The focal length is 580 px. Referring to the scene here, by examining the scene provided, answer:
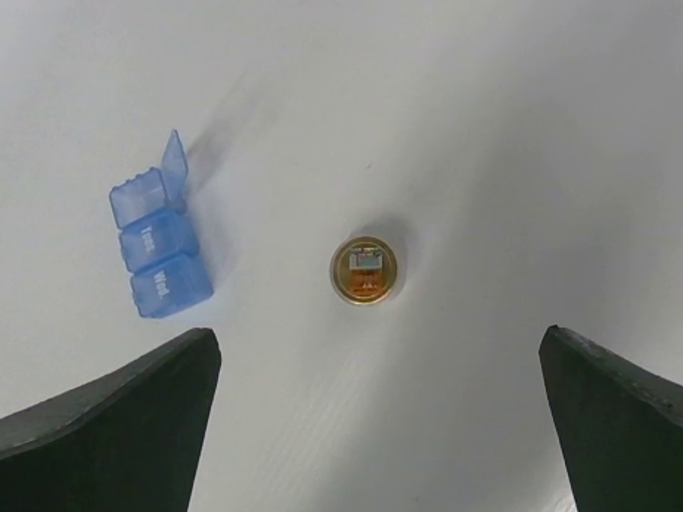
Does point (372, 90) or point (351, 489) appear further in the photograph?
point (372, 90)

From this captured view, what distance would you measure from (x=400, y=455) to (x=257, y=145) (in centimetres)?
19.9

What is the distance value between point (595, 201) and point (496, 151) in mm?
58

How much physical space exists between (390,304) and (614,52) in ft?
0.583

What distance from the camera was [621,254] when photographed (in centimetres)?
27.7

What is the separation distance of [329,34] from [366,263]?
14.5 cm

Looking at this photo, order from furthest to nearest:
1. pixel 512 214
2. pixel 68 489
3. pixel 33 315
pixel 33 315 > pixel 512 214 > pixel 68 489

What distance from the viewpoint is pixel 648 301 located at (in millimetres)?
270

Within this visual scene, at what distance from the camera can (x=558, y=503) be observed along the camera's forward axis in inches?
10.61

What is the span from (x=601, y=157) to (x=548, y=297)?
7.7 centimetres

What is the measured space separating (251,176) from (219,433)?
0.502 feet

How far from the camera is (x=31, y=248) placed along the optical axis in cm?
40.6

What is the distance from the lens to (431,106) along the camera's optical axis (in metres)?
0.323

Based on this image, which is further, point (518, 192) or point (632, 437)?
point (518, 192)

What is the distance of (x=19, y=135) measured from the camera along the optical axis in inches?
16.75

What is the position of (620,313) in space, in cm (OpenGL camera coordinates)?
(13.7, -2.8, -27.3)

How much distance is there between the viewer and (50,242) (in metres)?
0.401

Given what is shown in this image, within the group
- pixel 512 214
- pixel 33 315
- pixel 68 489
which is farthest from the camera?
pixel 33 315

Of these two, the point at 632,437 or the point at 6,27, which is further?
the point at 6,27

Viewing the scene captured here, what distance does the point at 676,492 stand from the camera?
79 mm

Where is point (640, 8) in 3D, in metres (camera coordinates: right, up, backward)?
(0.157, 0.130, -0.293)

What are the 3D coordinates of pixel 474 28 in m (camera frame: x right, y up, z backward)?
(0.075, 0.127, -0.322)

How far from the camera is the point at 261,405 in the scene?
0.331 meters
